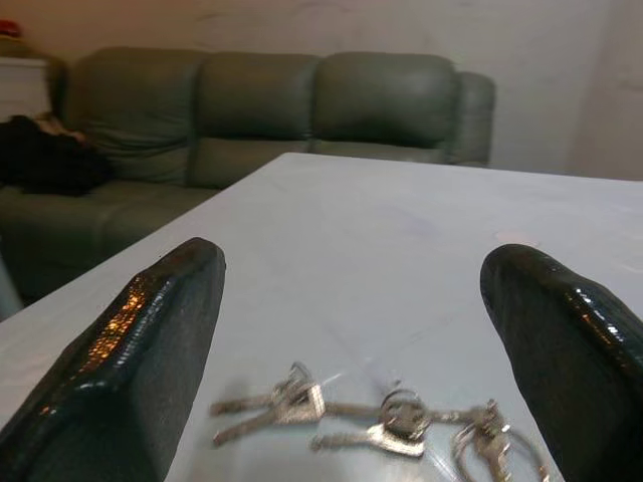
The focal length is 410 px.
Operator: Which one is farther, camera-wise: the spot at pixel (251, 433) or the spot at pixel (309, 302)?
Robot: spot at pixel (309, 302)
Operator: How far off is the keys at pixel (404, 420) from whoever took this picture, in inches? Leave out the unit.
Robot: 8.3
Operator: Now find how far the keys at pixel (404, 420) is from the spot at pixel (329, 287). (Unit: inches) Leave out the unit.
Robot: 5.7
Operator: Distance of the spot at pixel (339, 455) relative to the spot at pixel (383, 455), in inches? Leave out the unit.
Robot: 0.8
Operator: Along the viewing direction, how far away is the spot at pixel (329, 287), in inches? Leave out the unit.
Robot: 13.5
